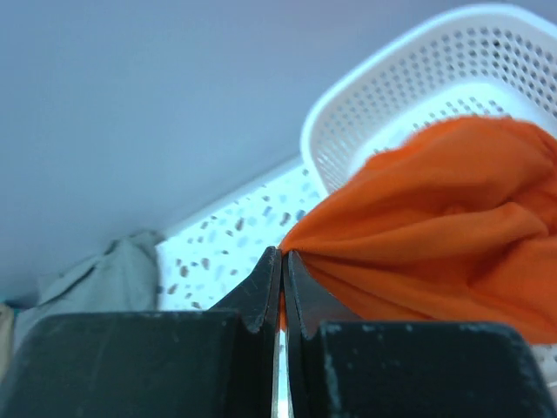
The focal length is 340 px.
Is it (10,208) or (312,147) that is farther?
(10,208)

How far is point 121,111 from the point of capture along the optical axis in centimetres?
38.9

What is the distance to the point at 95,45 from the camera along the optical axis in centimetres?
32.5

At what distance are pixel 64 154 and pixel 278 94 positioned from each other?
0.899 ft

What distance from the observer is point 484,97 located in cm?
37.4

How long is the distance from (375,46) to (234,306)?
1.289 feet

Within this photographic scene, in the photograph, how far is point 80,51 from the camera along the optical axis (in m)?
0.326

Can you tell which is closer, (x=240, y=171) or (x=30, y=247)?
(x=240, y=171)

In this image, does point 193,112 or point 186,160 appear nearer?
point 193,112

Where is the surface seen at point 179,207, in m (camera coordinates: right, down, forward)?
(-0.171, -0.011, 0.552)

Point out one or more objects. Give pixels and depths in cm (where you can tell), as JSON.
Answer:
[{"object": "orange cloth", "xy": [435, 227]}, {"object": "basket", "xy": [418, 79], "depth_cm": 38.4}]

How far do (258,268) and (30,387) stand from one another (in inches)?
3.43

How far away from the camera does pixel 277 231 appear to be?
449 millimetres

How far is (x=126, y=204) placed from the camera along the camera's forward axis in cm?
51.9

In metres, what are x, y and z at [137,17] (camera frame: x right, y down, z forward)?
(-0.137, -0.182, 0.314)

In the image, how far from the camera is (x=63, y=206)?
0.493 metres

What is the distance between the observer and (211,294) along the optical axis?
0.462 metres

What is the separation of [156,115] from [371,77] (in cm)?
25.1
